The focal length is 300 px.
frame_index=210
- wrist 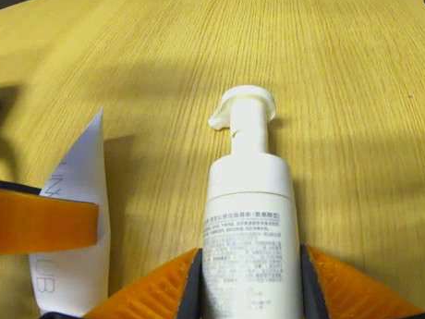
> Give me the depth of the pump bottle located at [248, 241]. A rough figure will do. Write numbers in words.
one hundred seventeen millimetres
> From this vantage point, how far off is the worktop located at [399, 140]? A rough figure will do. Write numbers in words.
one hundred seventy-five millimetres
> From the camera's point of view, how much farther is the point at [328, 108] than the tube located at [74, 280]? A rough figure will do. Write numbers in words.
sixty-five millimetres
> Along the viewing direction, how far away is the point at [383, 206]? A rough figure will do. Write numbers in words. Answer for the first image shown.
one hundred fifty-four millimetres
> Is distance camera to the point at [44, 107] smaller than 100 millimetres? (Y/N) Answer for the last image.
N
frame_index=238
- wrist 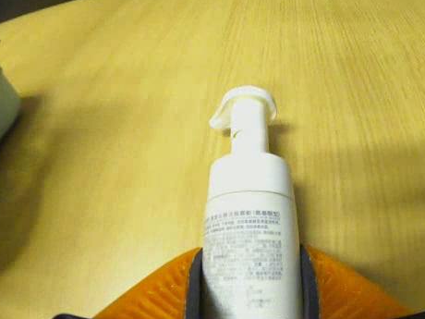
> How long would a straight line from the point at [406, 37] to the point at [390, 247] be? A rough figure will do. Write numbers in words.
two hundred forty-nine millimetres
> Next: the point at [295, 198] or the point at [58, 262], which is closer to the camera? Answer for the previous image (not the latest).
the point at [58, 262]
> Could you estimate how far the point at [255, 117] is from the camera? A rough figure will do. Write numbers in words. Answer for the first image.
one hundred sixty millimetres
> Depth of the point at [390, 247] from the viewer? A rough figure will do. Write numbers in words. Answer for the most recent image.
one hundred thirty-seven millimetres
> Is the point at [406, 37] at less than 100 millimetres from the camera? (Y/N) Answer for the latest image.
N
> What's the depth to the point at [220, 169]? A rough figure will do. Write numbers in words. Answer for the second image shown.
one hundred forty-five millimetres
